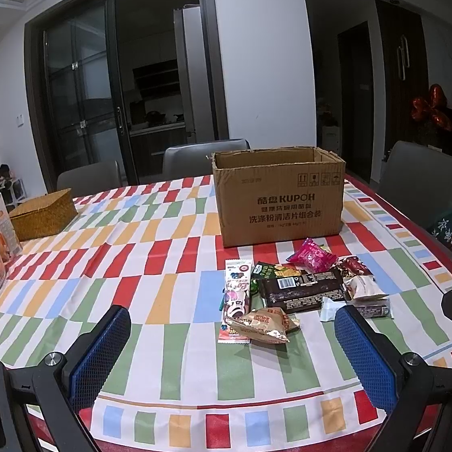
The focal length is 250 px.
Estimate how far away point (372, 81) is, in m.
2.148
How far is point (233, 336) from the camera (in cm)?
29.2
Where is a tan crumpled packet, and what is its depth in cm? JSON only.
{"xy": [263, 323], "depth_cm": 25.2}
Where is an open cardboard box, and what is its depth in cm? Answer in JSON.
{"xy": [278, 195], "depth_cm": 41.4}
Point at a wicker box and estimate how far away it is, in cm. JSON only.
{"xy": [44, 212], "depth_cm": 57.3}
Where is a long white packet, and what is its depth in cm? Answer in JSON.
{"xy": [235, 299], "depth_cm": 32.0}
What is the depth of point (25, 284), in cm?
40.7
